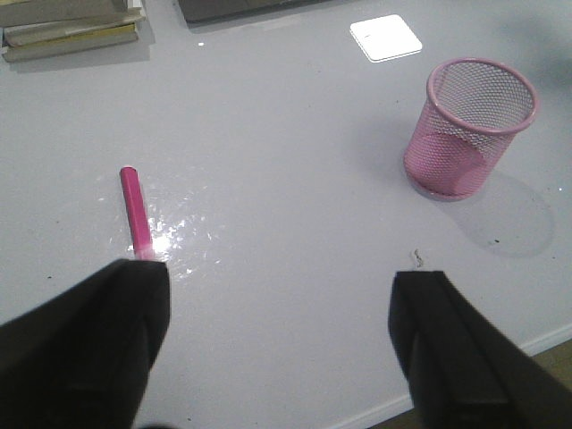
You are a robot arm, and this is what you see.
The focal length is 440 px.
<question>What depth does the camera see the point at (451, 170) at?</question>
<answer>about 39.0 centimetres</answer>
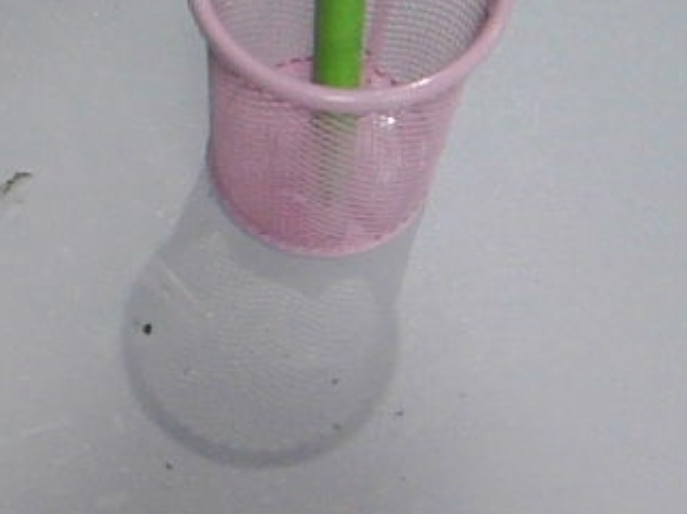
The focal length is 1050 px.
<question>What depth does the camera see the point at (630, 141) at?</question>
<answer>about 39.9 centimetres</answer>
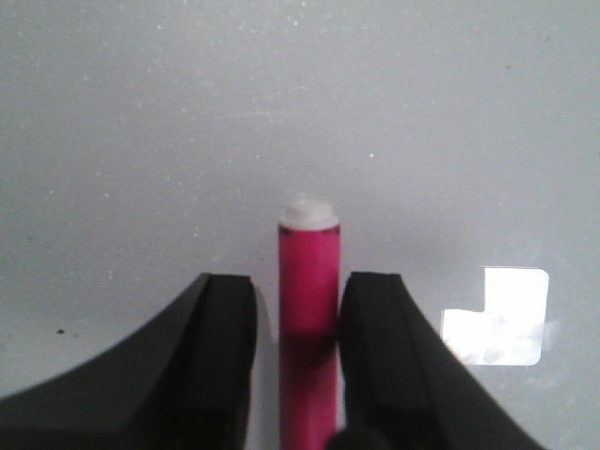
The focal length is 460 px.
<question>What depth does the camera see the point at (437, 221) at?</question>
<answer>about 12.9 centimetres</answer>
